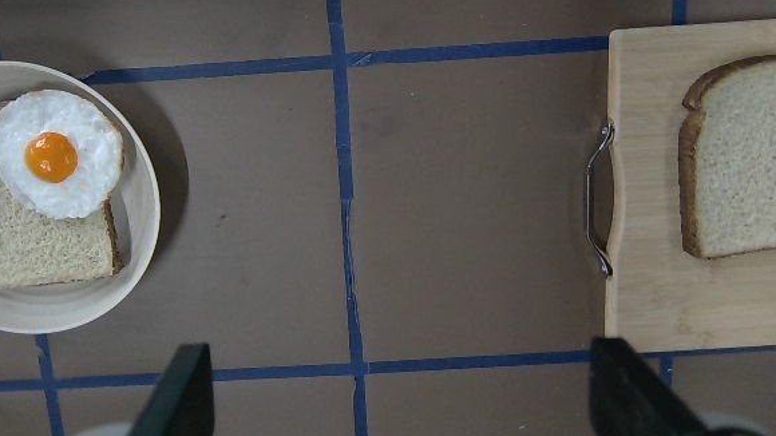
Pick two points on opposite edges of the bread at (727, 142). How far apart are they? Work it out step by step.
Real span: about 13.2 cm
Edges: (727, 64), (727, 254)
Span in the image = 254 - 64 = 190 px
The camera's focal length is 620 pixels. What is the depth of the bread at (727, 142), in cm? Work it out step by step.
Depth = focal length * real span / span in the image = 620 * 13.2 / 190 = 43.1 cm
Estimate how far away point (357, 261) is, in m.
0.467
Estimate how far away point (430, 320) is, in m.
0.475
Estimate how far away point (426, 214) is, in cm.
45.9
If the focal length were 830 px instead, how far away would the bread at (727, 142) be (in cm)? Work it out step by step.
Depth = focal length * real span / span in the image = 830 * 13.2 / 190 = 57.7 cm
